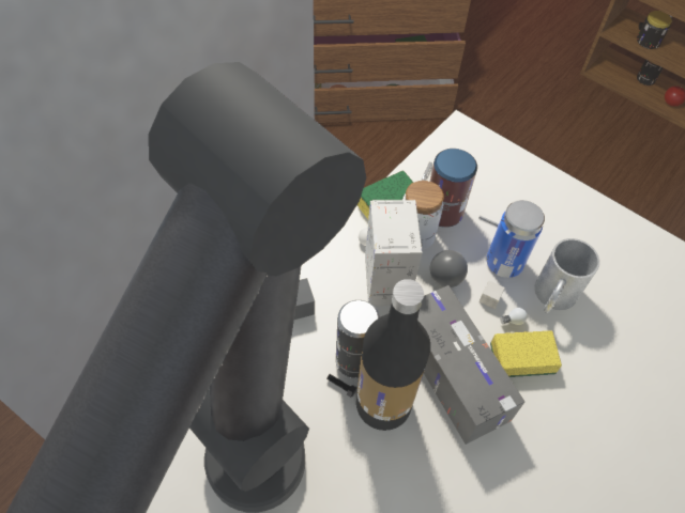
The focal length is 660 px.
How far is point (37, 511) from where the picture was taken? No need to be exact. The z-distance from the camera to point (37, 511) is 37 centimetres.
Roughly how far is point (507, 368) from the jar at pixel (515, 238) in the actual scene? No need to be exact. The straight-line distance between point (507, 368) and the jar at pixel (515, 238) is 18 centimetres.
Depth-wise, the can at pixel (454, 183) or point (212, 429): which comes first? Of the two, the can at pixel (454, 183) and point (212, 429), the one nearest the camera is point (212, 429).
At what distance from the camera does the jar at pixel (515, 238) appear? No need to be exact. The distance from the camera to the jar at pixel (515, 238) comes out to 92 centimetres.
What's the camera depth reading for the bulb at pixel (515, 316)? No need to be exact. From the viewpoint of this photo, the bulb at pixel (515, 316) is 95 centimetres away.
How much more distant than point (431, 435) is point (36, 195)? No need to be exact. The additional distance from the camera to point (36, 195), beyond point (431, 435), is 14 centimetres.
